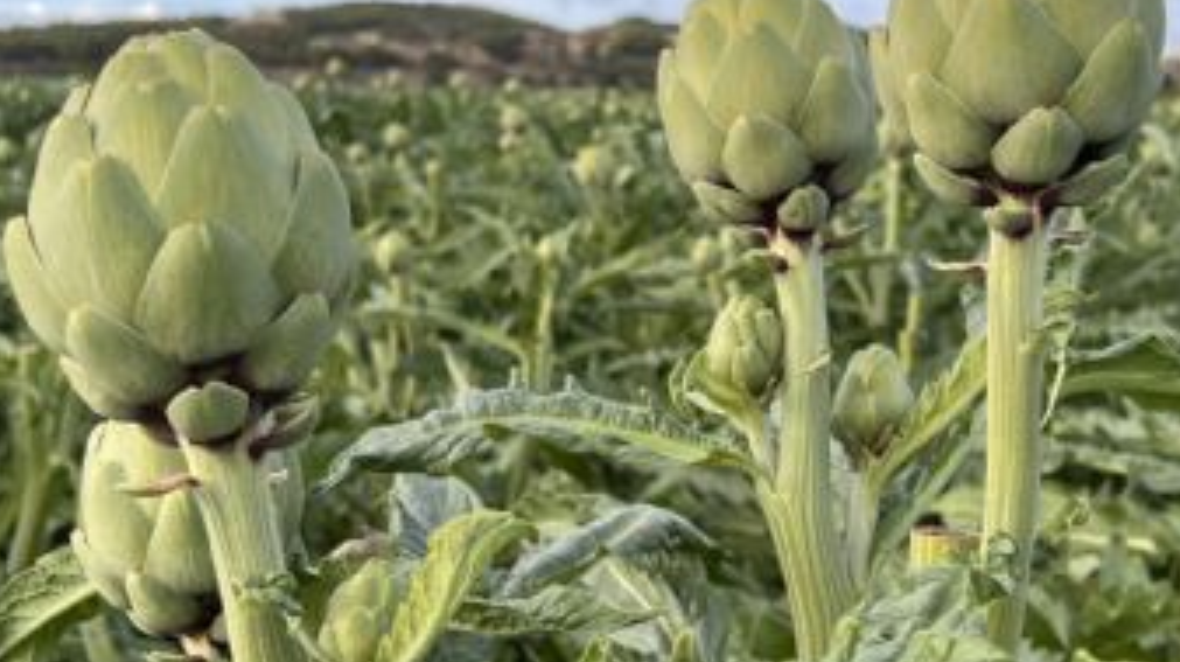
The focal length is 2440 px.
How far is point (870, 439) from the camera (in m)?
0.826
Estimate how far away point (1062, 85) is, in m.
0.739
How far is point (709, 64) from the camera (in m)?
0.793
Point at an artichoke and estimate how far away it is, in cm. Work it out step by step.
Position in the image: (183, 236)
Opposite edges: (180, 33), (190, 439)
Span in pixels = √((190 - 180)² + (439 - 33)²) = 406 px
Real span ≈ 10.6 cm
Depth = focal length × real span / span in pixels = 2440 × 10.6 / 406 = 63.7 cm
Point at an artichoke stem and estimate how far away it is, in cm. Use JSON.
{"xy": [1003, 485], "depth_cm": 74.1}
